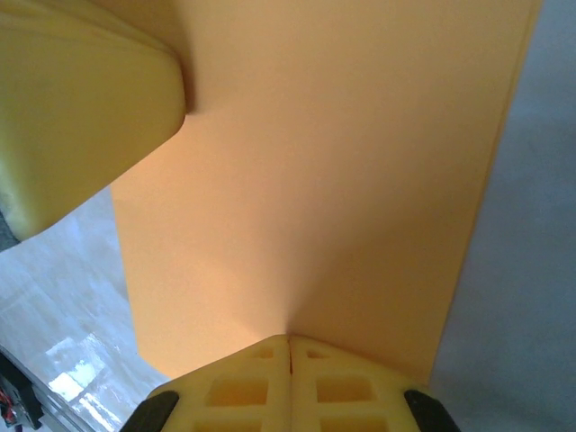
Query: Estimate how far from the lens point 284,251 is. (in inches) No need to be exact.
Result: Roughly 3 in.
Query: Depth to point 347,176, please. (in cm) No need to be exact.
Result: The camera is 6 cm from point 347,176.
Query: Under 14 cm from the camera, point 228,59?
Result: Yes
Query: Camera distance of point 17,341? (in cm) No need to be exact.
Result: I'd say 27 cm.
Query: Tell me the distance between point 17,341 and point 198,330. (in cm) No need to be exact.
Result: They're about 24 cm apart.
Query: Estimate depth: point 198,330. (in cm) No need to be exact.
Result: 11 cm from the camera.
